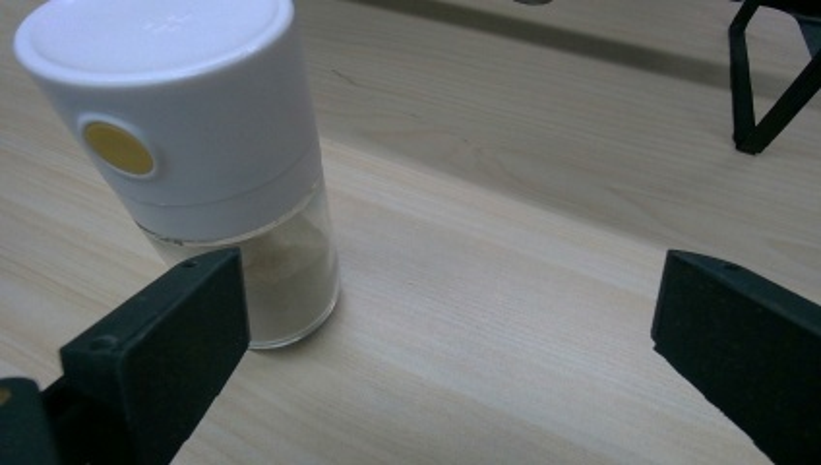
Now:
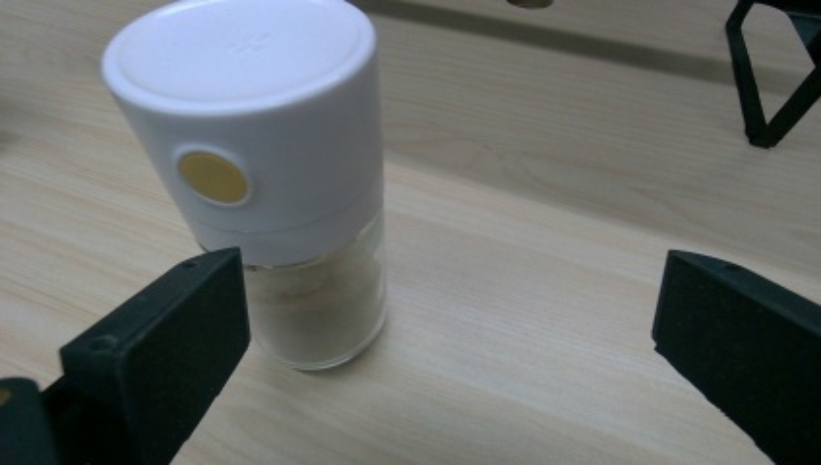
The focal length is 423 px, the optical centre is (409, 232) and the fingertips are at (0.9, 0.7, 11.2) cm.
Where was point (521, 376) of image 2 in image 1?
[468, 369]
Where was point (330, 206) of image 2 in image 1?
[245, 184]
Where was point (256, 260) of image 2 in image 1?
[179, 234]
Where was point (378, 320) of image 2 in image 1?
[327, 304]
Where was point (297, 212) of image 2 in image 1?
[209, 187]
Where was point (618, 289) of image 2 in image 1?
[578, 288]
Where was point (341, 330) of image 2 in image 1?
[283, 310]
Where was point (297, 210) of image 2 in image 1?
[209, 185]
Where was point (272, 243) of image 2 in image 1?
[189, 217]
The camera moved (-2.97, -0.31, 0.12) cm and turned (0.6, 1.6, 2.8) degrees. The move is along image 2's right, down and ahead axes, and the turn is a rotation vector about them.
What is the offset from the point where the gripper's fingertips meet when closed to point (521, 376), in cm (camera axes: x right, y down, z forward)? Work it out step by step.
Same point in image 1: (468, 369)
Lens distortion: small
Corrected for the turn = (468, 369) rotated by (-0.6, -1.6, -2.8) degrees = (463, 371)
Disparity in x = 463 − 521 = -58 px
Pixels from centre = 463 − 409 = 54 px
Depth = (focal length × move right − pixels from centre × move ahead) / disparity = (423 × (-2.97) − 54 × 0.12) / (-58) = (-1256.31 − 6.48) / (-58) = -1262.79 / (-58) = 21.8 cm
Right of the camera = (x − centre x) × depth / focal length = (521 − 409) × 21.8 / 423 = 5.8 cm
Down from the camera = (y − centre y) × depth / focal length = (376 − 232) × 21.8 / 423 = 7.4 cm
From the fingertips = (right, down, depth) − fingertips = (5.8, 7.4, 21.8) − (0.9, 0.7, 11.2) = (4.9, 6.7, 10.6) cm
If I closed now, would that point be between the fingertips? no
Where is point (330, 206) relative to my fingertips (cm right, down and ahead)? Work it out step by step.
Same point in image 1: (245, 184)
Lens distortion: small
Corrected for the turn = (245, 184) rotated by (-0.6, -1.6, -2.8) degrees = (229, 196)
Disparity in x = 229 − 330 = -101 px
Pixels from centre = 229 − 409 = -180 px
Depth = (focal length × move right − pixels from centre × move ahead) / disparity = (423 × (-2.97) − (-180) × 0.12) / (-101) = (-1256.31 − (-21.6)) / (-101) = -1234.71 / (-101) = 12.2 cm
Right of the camera = (x − centre x) × depth / focal length = (330 − 409) × 12.2 / 423 = -2.3 cm
Down from the camera = (y − centre y) × depth / focal length = (206 − 232) × 12.2 / 423 = -0.7 cm
From the fingertips = (right, down, depth) − fingertips = (-2.3, -0.7, 12.2) − (0.9, 0.7, 11.2) = (-3.2, -1.4, 1.0) cm
If I closed now, would that point be between the fingertips? maybe
